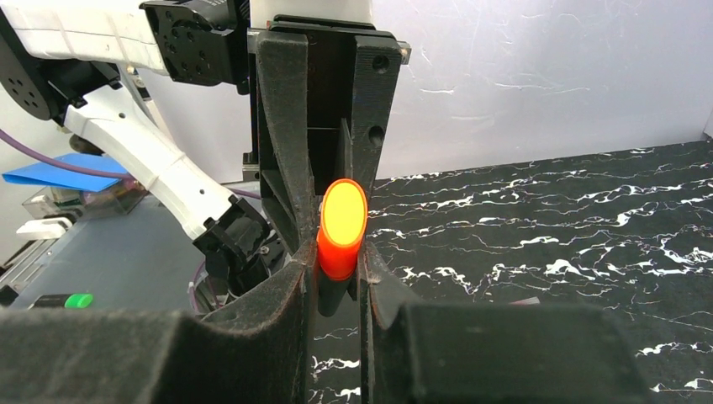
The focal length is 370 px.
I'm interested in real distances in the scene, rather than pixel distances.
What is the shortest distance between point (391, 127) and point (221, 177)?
38.7 cm

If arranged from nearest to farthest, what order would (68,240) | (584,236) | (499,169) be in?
(584,236)
(499,169)
(68,240)

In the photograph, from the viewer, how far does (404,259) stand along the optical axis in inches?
21.34

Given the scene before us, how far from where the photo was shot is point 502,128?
683 mm

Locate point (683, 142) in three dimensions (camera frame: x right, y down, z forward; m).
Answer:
(0.574, -0.111, 0.633)

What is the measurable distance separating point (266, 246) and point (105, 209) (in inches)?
17.50

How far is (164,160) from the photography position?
424 mm

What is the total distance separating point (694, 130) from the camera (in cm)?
66.0

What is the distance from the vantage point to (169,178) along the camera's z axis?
0.424m

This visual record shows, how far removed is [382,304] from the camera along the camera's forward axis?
82 millimetres

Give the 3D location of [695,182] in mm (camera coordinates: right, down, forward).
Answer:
(520, -36, 553)

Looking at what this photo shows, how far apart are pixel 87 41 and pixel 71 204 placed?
65.7 centimetres

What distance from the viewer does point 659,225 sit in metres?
0.502

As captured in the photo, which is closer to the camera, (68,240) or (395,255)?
(395,255)

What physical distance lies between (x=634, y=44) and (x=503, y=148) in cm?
25.3

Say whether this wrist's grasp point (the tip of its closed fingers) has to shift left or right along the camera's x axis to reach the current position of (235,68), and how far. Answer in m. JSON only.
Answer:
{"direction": "left", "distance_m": 0.077}

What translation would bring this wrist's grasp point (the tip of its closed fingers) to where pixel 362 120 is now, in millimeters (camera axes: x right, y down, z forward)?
(10, -57, 21)

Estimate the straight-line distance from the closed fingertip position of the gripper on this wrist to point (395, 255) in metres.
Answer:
0.411

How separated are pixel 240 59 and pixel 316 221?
149 mm

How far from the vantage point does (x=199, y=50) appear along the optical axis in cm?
25.2

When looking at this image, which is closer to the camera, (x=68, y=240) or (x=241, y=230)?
(x=241, y=230)

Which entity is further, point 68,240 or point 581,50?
point 68,240

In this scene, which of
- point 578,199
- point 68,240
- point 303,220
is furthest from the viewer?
point 68,240

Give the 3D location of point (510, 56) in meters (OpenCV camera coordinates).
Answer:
(0.256, -0.248, 0.604)

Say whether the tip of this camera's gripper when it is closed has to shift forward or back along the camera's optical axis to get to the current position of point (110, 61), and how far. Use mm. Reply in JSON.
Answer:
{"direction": "forward", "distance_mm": 165}

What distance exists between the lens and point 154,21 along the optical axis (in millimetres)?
259

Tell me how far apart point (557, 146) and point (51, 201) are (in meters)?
1.061
